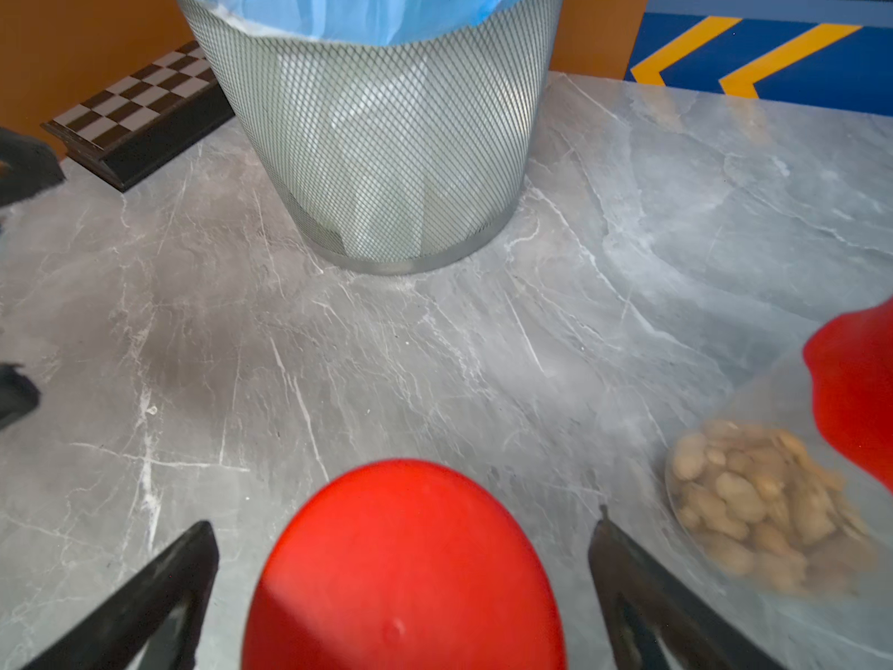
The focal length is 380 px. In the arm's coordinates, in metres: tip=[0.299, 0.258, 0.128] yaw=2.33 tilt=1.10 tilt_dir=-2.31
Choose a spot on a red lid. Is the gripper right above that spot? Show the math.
Red lid: pixel (404, 578)
Spot straight below the gripper: (405, 541)
Error right in the image ≈ 0.002 m
Error up in the image ≈ -0.008 m
Image right, in the arm's axes = (cos(yaw), sin(yaw)) = (cos(2.33), sin(2.33)) = (-0.688, 0.725)
Image up, in the arm's axes = (-sin(yaw), cos(yaw)) = (-0.725, -0.688)
Move = error right · image right + error up · image up = 0.002 · (-0.688, 0.725) + (-0.008) · (-0.725, -0.688) = (0.004, 0.007) m
New position = tip + move = (0.299, 0.258) + (0.004, 0.007) = (0.303, 0.265) m
Length of the move = √(0.004² + 0.007²) = 0.008 m
Lined up (within 0.02 m)? 0.008 < 0.02, so yes
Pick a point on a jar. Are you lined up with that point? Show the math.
Jar: pixel (836, 417)
Spot straight below the gripper: (405, 541)
Error right in the image ≈ 0.119 m
Error up in the image ≈ 0.028 m
Image right, in the arm's axes = (cos(yaw), sin(yaw)) = (cos(2.33), sin(2.33)) = (-0.688, 0.725)
Image up, in the arm's axes = (-sin(yaw), cos(yaw)) = (-0.725, -0.688)
Move = error right · image right + error up · image up = 0.119 · (-0.688, 0.725) + 0.028 · (-0.725, -0.688) = (-0.102, 0.067) m
New position = tip + move = (0.299, 0.258) + (-0.102, 0.067) = (0.197, 0.325) m
Length of the move = √((-0.102)² + 0.067²) = 0.122 m
Lined up (within 0.02 m)? 0.122 ≥ 0.02, so no
